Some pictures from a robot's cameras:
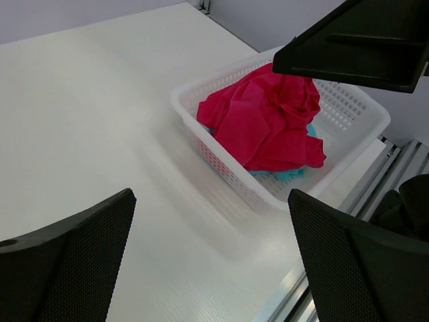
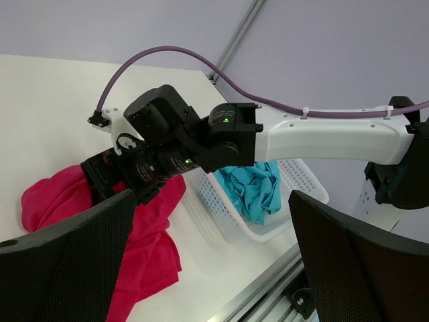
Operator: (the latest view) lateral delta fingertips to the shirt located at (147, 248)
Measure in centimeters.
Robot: 11 left
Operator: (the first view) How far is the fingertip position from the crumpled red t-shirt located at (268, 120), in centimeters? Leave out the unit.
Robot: 28
